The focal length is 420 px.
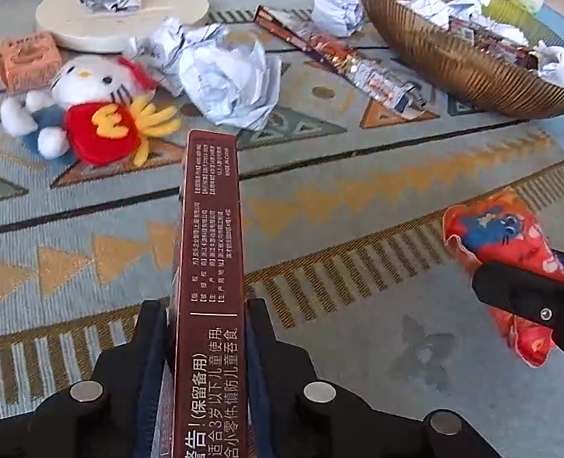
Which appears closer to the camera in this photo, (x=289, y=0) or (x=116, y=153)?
(x=116, y=153)

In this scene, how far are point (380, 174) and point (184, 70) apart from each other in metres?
0.14

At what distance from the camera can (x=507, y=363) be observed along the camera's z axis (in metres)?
0.18

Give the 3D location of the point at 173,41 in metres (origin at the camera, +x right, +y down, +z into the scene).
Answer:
(-0.067, -0.121, 0.244)

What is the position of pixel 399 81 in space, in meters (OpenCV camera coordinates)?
(0.096, -0.112, 0.305)

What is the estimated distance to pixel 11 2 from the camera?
318 mm

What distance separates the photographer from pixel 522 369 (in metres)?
0.18

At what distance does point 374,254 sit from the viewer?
21.1cm

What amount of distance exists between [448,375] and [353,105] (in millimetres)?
200

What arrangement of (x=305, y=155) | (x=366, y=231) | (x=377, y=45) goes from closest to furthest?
(x=366, y=231), (x=305, y=155), (x=377, y=45)

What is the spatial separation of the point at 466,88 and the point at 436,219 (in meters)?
0.13

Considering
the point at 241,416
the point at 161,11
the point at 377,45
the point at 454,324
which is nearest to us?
the point at 241,416

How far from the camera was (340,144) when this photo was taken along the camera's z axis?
263 millimetres

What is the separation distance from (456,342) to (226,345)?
0.14 metres

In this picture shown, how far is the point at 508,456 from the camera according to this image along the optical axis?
6.05 inches

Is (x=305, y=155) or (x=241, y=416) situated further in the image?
(x=305, y=155)

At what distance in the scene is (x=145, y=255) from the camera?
0.18m

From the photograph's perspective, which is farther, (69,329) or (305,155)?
(305,155)

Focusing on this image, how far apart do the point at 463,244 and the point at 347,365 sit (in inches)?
2.89

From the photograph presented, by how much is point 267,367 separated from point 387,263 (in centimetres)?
13.5

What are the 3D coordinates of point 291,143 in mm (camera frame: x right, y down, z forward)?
(6, -52, 253)

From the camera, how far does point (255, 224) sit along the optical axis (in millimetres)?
206

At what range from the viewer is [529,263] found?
16.1 centimetres
